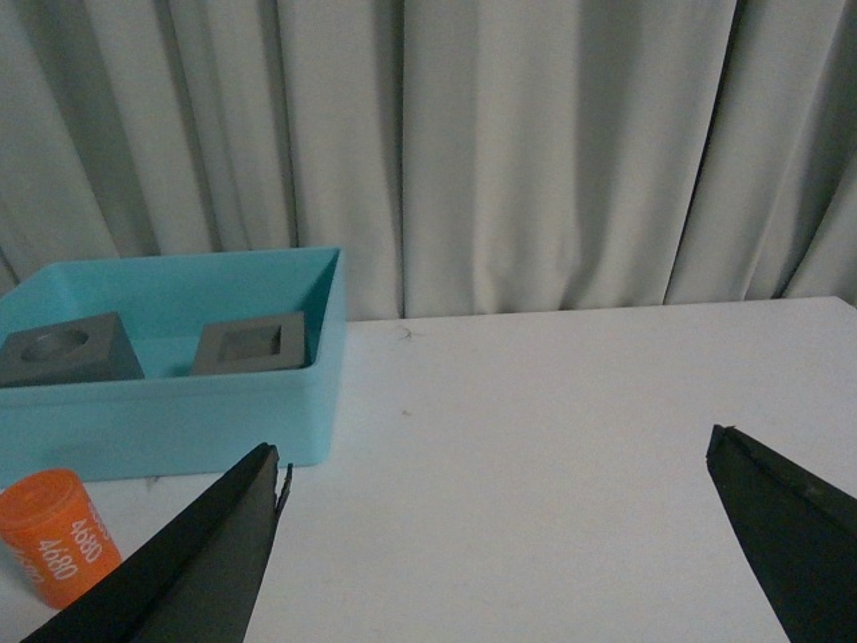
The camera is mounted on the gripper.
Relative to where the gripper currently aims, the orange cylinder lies 23.0cm left and 19.4cm down.
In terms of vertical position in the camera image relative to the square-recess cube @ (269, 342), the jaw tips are further down.
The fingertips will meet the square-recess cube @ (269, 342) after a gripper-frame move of 14.8cm left, 17.5cm down and 32.1cm forward.
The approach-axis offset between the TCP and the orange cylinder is 13.3cm.
